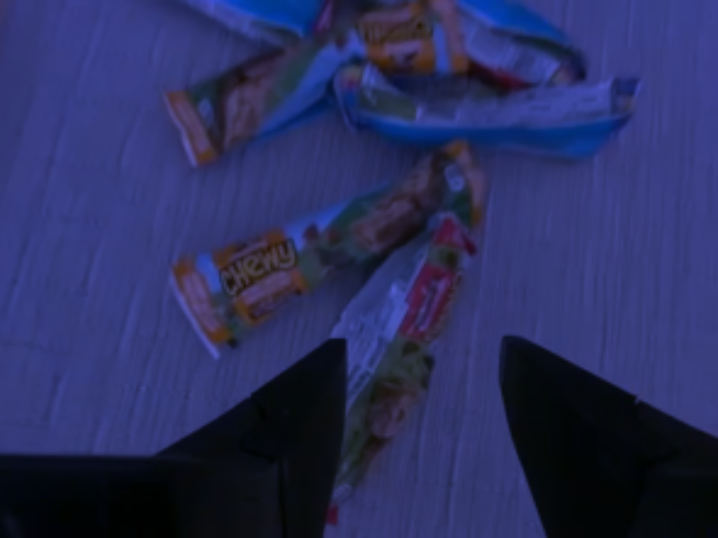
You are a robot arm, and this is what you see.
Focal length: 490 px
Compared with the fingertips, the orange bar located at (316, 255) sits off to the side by 3 centimeters left.
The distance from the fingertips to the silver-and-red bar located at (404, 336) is 9 centimeters.
